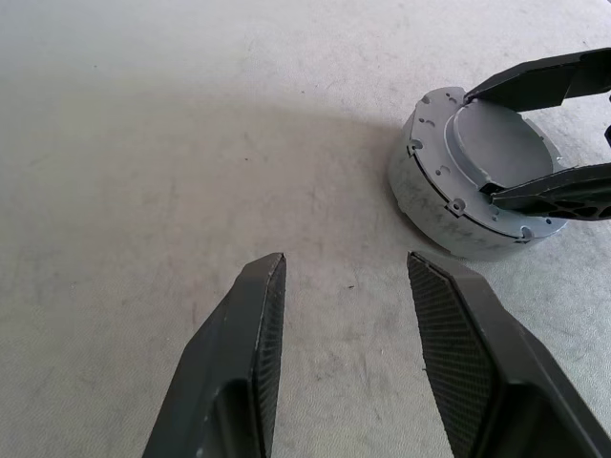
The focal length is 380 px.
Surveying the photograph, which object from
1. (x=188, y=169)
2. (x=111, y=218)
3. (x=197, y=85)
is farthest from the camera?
(x=197, y=85)

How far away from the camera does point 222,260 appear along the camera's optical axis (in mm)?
155

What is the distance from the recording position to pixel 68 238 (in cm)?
14.3

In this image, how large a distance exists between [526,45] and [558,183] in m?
0.27

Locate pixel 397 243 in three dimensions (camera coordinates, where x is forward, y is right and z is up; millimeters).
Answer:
(181, 43, -5)

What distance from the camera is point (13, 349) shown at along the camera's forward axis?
0.392 feet

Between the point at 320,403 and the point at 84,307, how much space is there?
9.2 cm

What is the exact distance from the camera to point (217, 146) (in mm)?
184

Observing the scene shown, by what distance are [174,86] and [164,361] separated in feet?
0.47

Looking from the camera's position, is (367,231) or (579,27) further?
(579,27)

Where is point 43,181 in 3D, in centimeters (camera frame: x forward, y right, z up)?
(15.2, -11.0, 2.1)

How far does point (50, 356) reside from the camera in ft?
0.40

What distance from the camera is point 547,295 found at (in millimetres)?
190

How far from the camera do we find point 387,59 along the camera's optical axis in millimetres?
258

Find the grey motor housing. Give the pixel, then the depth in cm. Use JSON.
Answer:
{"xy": [430, 204], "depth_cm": 17.2}

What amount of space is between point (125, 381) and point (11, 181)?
0.10 meters

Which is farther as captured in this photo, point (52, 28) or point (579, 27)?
point (579, 27)

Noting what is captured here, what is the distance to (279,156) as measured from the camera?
7.51 inches
